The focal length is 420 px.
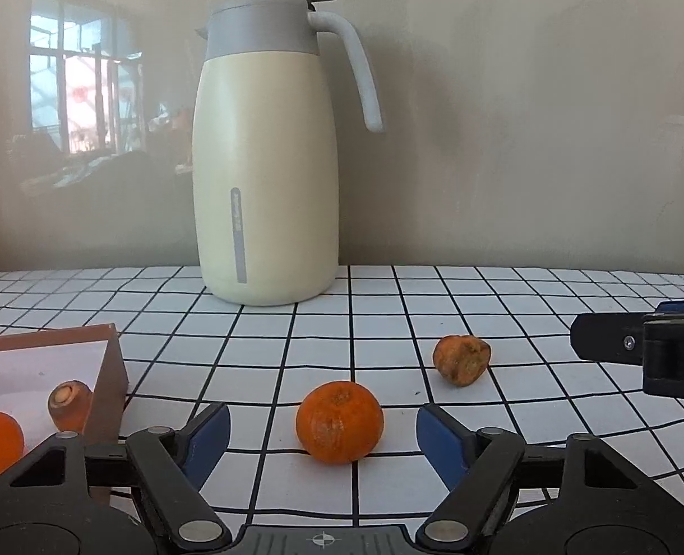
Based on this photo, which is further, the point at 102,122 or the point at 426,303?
the point at 102,122

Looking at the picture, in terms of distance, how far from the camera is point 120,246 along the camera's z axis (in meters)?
0.48

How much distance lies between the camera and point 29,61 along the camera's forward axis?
39.4 centimetres

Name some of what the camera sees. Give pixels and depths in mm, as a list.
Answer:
- white tablecloth (521, 309): 358 mm
- duller brownish-orange fruit (462, 360): 241 mm
- bright orange mandarin (340, 421): 183 mm

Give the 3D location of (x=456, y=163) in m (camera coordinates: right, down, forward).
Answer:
(0.128, -0.129, 0.450)

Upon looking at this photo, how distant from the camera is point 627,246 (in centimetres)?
47.5

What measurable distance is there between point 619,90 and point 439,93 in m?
0.25

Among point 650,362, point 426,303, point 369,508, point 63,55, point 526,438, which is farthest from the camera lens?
point 63,55

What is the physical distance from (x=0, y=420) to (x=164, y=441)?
15.3cm

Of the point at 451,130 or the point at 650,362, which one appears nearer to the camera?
the point at 650,362

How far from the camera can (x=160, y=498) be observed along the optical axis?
0.06 metres

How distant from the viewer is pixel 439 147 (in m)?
0.44

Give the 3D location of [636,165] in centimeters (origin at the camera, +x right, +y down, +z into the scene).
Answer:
(38.6, -15.5, 43.8)

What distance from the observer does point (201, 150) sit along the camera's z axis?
0.33 metres

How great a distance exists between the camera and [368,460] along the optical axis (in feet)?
0.65

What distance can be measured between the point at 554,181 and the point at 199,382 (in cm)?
44.1

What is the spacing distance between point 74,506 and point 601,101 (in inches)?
22.75

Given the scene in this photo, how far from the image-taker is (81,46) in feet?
1.29
